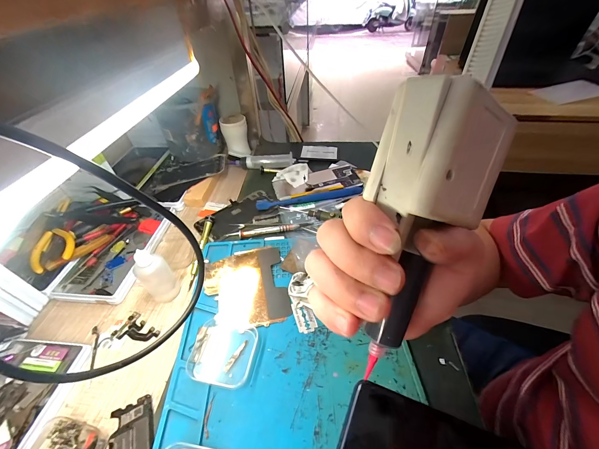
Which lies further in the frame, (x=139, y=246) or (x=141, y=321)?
(x=139, y=246)

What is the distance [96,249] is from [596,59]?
1469 millimetres

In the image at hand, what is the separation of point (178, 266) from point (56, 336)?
0.488 ft

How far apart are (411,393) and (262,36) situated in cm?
112.7

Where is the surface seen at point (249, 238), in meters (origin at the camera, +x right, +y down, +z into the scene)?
(-0.077, 0.021, 0.399)

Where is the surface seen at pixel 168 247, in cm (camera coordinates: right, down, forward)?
(-20.3, 3.5, 40.3)

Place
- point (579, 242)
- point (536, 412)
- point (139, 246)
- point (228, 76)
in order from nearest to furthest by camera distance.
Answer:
point (579, 242), point (536, 412), point (139, 246), point (228, 76)

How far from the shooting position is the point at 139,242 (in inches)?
16.26

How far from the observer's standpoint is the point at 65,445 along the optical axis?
228 millimetres

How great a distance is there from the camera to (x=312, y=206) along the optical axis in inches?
17.09

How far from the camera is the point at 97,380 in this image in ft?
0.898

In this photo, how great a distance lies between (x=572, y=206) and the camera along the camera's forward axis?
253 millimetres

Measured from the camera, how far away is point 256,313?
12.25 inches

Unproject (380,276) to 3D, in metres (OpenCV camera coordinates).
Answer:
(0.037, 0.024, 0.120)

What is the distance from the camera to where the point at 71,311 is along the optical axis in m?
0.331

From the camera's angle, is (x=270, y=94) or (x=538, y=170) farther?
(x=538, y=170)

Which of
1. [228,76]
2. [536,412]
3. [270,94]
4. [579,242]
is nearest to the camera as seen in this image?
[579,242]

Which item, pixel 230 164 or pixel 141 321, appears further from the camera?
pixel 230 164

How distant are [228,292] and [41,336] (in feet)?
0.719

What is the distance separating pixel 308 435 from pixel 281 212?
0.963ft

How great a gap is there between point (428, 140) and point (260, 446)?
0.272m

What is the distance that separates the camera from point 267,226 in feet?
1.342

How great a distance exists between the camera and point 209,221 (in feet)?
1.364
